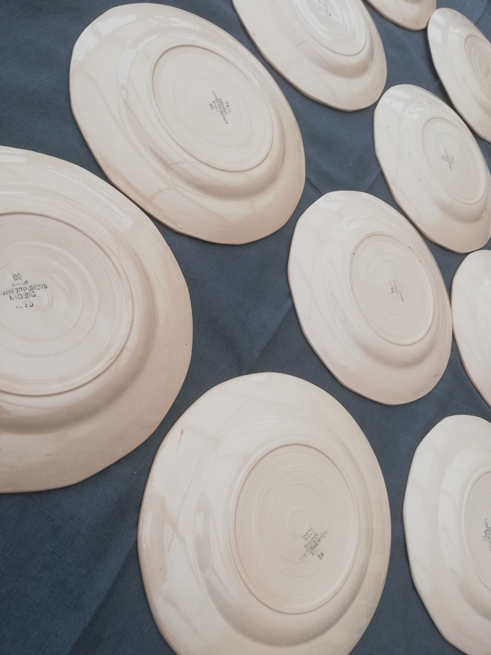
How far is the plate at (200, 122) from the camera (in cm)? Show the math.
Opposite edges: (187, 12), (187, 234)
Actual span ≈ 20.7 cm
Apparent span = 234 - 12 = 222 px
Focal length ≈ 510 px
Depth = focal length * actual span / apparent span = 510 * 20.7 / 222 = 47.6 cm
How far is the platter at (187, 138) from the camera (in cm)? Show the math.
Opposite edges: (188, 12), (188, 235)
Actual span ≈ 20.8 cm
Apparent span = 235 - 12 = 223 px
Depth = focal length * actual span / apparent span = 510 * 20.8 / 223 = 47.6 cm
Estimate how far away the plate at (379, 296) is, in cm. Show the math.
Opposite edges: (370, 194), (370, 398)
Actual span ≈ 21.8 cm
Apparent span = 398 - 194 = 204 px
Depth = focal length * actual span / apparent span = 510 * 21.8 / 204 = 54.5 cm
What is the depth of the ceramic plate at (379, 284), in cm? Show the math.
Opposite edges: (371, 194), (371, 399)
Actual span ≈ 22.0 cm
Apparent span = 399 - 194 = 205 px
Depth = focal length * actual span / apparent span = 510 * 22.0 / 205 = 54.7 cm
